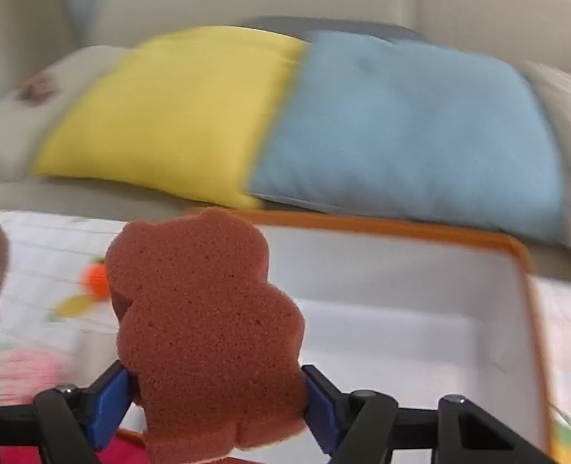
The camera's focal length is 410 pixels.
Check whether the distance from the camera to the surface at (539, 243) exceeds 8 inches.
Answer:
yes
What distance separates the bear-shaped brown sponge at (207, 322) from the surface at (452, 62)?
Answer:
about 24.0 inches
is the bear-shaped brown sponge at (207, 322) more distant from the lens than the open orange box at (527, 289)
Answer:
no
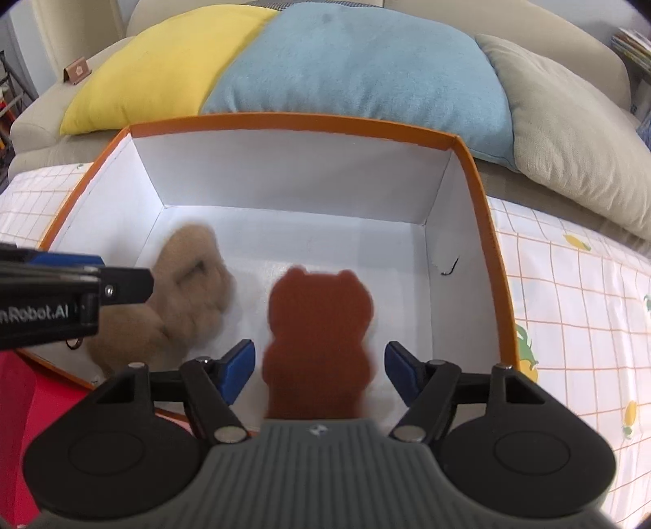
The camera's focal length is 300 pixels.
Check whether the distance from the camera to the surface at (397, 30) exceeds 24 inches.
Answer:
no
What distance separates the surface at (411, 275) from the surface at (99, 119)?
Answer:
about 21.1 inches
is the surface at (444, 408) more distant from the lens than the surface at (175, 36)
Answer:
no
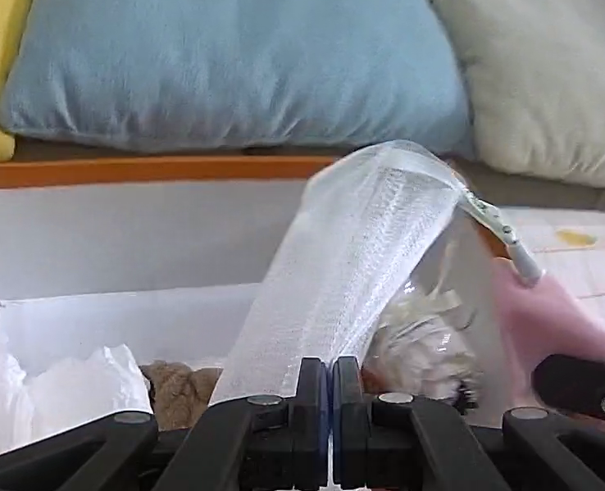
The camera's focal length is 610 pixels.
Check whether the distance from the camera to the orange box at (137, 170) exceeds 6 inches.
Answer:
yes
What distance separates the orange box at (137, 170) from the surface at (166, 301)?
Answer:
about 4.2 inches
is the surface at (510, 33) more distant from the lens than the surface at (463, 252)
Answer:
yes
